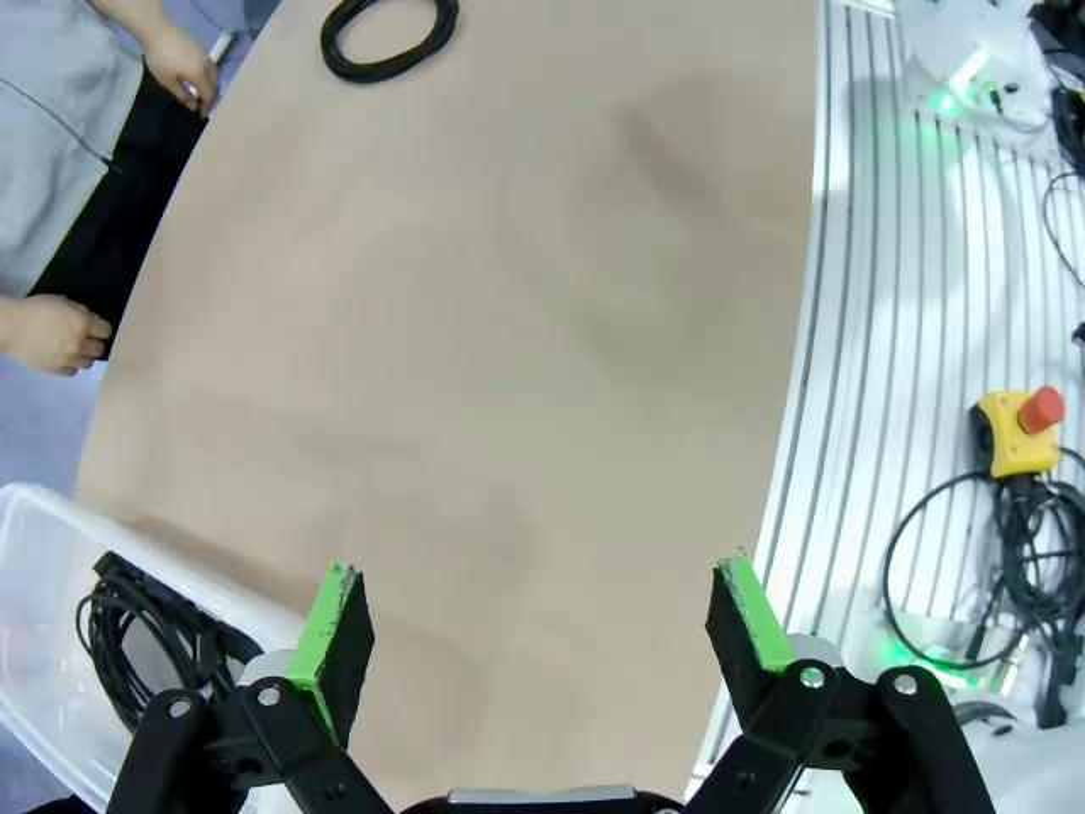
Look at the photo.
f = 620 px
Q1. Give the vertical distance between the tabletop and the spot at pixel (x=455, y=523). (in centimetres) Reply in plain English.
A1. It's 0.0 cm up.

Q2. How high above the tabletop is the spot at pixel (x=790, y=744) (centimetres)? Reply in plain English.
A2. Its height is 33.4 cm.

